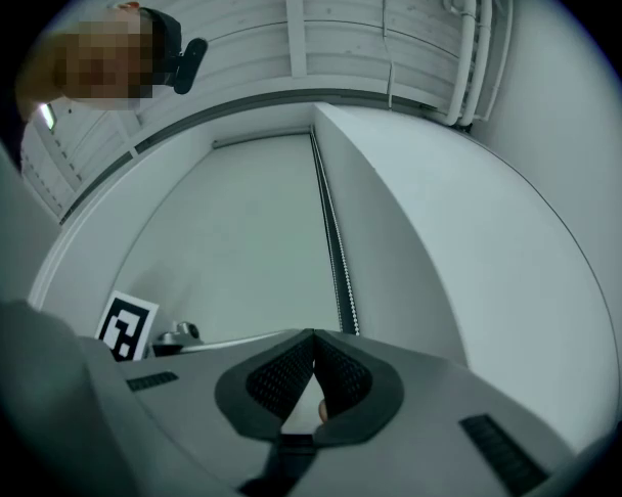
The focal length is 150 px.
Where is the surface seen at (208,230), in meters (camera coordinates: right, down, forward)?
(-0.313, -0.055, 0.419)

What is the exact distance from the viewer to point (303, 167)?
2.084 ft

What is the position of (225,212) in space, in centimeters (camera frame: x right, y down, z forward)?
(-28.2, -12.0, 46.5)

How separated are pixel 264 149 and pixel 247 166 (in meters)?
0.224

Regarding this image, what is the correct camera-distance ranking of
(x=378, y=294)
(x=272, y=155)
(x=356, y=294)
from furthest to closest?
(x=272, y=155)
(x=356, y=294)
(x=378, y=294)

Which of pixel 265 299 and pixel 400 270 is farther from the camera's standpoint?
pixel 265 299

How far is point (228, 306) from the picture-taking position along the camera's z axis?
28.8 cm

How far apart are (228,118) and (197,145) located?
0.317m

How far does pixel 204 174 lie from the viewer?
26.47 inches

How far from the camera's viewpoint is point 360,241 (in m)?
0.237

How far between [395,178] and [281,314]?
0.283 m

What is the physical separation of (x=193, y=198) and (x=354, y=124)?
2.101ft

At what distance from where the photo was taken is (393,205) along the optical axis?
0.125m

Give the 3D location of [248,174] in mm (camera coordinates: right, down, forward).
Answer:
(-277, -328, 616)

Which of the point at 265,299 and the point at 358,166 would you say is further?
the point at 265,299

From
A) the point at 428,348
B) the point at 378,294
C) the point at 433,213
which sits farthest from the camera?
the point at 378,294

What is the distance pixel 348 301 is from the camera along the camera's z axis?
0.297 metres

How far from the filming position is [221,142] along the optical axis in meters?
0.929

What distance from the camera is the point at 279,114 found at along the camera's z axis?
876 mm

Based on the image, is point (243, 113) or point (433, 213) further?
point (243, 113)

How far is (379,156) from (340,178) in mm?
179

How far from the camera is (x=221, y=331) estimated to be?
0.839 ft

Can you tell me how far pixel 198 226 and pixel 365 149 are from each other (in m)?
0.505
